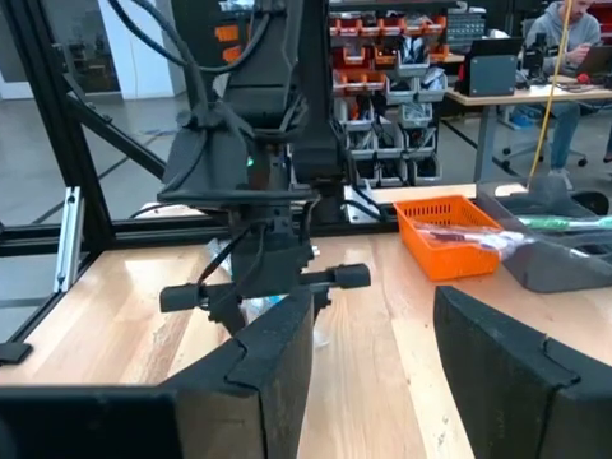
Query: Between point <24, 207> and point <529, 338>, how far is it?
(a) 1.68 m
(b) 0.79 m
(c) 3.58 m
(d) 0.37 m
Result: (c) 3.58 m
Query: I need to know which of point <24, 207> and point <508, 19> is farther from the camera.
(a) point <24, 207>
(b) point <508, 19>
Result: (b) point <508, 19>
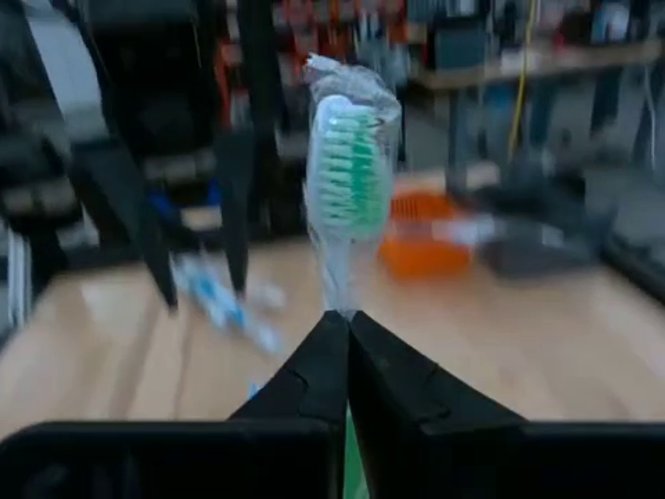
Query: Between point <286, 330> and point <110, 415>, how far is it?
(a) 0.19 m
(b) 0.12 m
(c) 0.32 m
(d) 0.52 m
Result: (a) 0.19 m
Query: I need to know which of point <495, 369> and point <547, 204> is farther from the camera.
(a) point <547, 204>
(b) point <495, 369>
Result: (a) point <547, 204>
